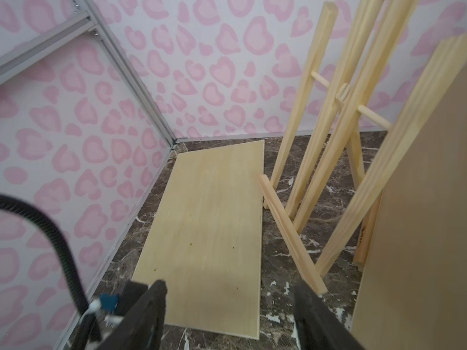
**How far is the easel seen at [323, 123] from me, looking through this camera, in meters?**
Approx. 0.243 meters

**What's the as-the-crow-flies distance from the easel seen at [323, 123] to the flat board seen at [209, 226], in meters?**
Approx. 0.331 meters

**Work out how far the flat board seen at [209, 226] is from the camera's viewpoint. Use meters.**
Approx. 0.476 meters

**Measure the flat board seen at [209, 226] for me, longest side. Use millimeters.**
Approx. 451 millimeters

